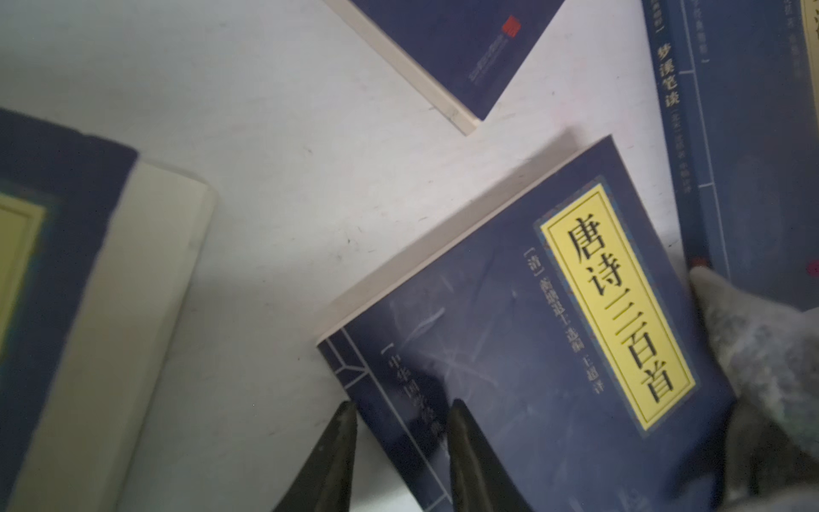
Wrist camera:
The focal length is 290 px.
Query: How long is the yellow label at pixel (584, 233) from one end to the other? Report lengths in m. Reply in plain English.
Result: The object referred to as the yellow label at pixel (584, 233) is roughly 0.091 m long.
